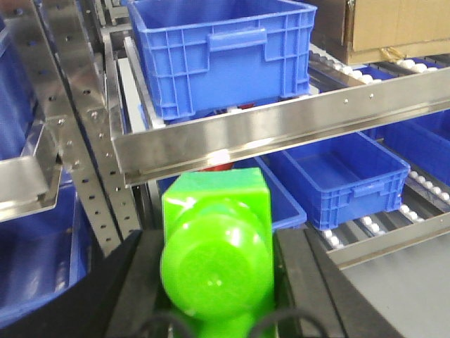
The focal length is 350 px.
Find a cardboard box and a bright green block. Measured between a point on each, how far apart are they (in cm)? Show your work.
Cardboard box: pixel (358, 31), depth ≈ 79.5 cm
Bright green block: pixel (218, 260), depth ≈ 8.5 cm
Difference across the image ≈ 44.2 cm
Depth difference = 79.5 − 8.5 = 71.0 cm
Distance = √(difference across the image² + depth difference²) = √(44.2² + 71.0²) = 83.6 cm
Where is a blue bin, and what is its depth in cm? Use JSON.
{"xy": [347, 193], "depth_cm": 106.5}
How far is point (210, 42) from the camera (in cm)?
57.6
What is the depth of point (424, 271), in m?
1.180
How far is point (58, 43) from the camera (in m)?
0.560
